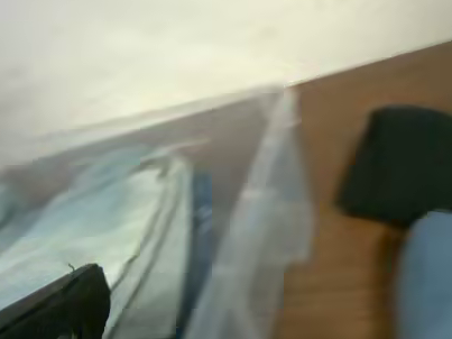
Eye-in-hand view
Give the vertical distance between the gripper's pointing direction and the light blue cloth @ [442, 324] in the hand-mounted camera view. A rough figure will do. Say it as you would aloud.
ten centimetres down
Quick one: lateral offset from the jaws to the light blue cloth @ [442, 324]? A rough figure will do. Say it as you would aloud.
nine centimetres to the right
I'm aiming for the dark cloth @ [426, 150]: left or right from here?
right
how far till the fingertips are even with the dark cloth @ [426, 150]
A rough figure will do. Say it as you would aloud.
twenty-one centimetres
